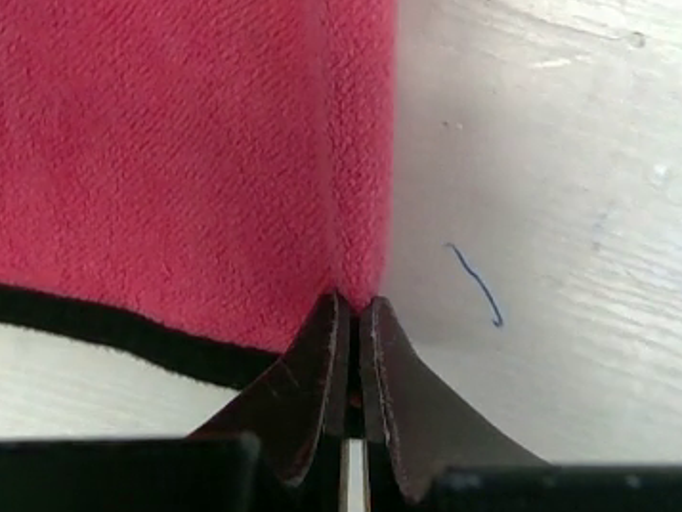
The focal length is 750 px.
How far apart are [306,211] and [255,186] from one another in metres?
0.01

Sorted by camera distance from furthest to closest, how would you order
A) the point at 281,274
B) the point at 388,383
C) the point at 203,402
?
the point at 203,402 → the point at 281,274 → the point at 388,383

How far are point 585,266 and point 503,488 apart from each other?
0.499 feet

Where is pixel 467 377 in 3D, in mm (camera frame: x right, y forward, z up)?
(31, 188, -30)

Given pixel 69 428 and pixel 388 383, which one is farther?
pixel 69 428

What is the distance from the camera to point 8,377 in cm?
20.8

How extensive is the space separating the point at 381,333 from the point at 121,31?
92 mm

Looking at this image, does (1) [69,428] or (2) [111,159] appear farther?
(1) [69,428]

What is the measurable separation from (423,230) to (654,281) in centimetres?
5.6

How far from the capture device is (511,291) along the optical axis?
0.18 meters

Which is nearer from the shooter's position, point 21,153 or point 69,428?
point 21,153

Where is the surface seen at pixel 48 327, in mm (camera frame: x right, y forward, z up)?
(-73, 190, -18)

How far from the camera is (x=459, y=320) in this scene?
0.605 ft

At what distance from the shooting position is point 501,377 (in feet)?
0.61

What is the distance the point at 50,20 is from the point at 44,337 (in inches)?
3.32

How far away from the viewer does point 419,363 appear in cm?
11.0

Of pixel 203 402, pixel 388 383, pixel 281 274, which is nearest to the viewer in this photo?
pixel 388 383

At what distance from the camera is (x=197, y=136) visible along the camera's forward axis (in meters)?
0.17

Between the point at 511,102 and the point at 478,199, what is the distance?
24 millimetres

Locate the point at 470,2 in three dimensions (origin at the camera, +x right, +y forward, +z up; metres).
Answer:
(0.029, 0.166, 0.057)

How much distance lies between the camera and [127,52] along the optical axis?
16.5 centimetres

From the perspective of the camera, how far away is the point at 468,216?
0.584ft

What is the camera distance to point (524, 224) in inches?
6.94
